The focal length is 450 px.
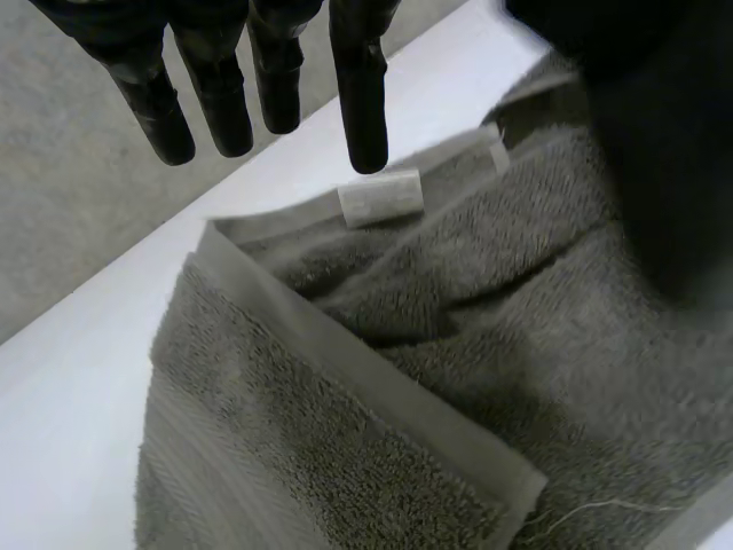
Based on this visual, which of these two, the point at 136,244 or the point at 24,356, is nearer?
the point at 24,356

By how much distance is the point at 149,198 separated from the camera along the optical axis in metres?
0.59

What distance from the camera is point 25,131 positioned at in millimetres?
506

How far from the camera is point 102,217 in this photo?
574 mm

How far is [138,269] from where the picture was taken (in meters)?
0.54

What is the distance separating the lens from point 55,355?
0.47m

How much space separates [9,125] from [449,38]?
56.5 centimetres

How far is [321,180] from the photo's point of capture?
1.616 ft

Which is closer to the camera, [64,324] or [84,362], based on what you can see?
[84,362]

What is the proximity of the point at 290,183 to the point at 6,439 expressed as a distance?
1.182 ft

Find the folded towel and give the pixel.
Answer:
(435, 379)

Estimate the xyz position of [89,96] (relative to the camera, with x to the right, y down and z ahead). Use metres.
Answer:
(-0.328, -0.215, 0.525)

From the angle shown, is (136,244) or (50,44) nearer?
(50,44)

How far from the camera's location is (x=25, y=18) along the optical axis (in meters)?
0.47

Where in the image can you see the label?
(380, 198)

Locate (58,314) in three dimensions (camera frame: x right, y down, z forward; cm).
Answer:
(-38.0, 4.4, 54.8)

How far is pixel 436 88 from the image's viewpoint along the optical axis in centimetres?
53.9

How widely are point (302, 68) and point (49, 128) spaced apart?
0.33 meters

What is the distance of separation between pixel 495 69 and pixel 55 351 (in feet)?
1.88
